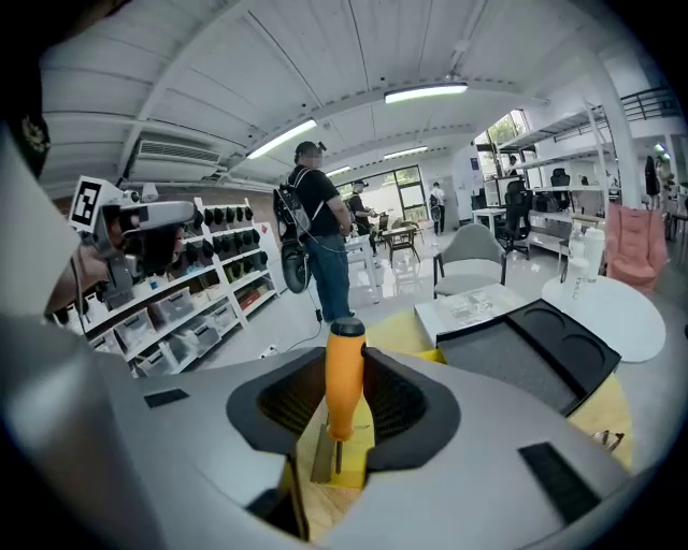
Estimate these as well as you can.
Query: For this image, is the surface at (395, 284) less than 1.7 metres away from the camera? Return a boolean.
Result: false
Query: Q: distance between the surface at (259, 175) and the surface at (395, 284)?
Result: roughly 4.27 metres
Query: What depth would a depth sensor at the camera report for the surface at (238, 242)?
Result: roughly 2.37 metres
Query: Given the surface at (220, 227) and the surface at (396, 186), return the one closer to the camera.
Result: the surface at (220, 227)
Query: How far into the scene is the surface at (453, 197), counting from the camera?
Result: roughly 4.55 metres
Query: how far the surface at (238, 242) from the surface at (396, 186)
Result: roughly 4.64 metres
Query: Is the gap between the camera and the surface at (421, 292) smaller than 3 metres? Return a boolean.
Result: true
